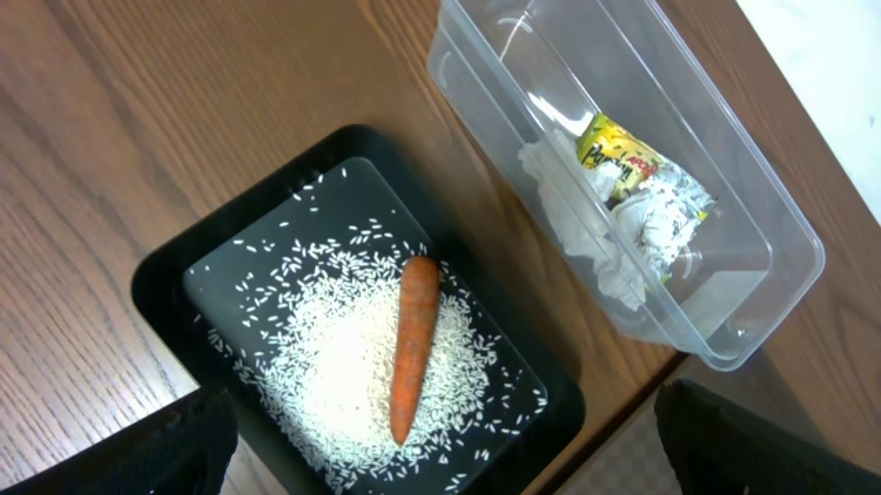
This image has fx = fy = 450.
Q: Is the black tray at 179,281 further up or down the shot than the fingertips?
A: Up.
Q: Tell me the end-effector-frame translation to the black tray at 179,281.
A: Left by 17.8 cm, then down by 8.0 cm, then forward by 18.9 cm.
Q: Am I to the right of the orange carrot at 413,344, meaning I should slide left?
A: Yes.
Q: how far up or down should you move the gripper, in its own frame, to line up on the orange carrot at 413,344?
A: Down by 12.4 cm.
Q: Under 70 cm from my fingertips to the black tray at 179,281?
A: Yes.
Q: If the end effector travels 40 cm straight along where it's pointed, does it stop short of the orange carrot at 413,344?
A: No.
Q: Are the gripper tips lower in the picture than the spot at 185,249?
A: Yes.
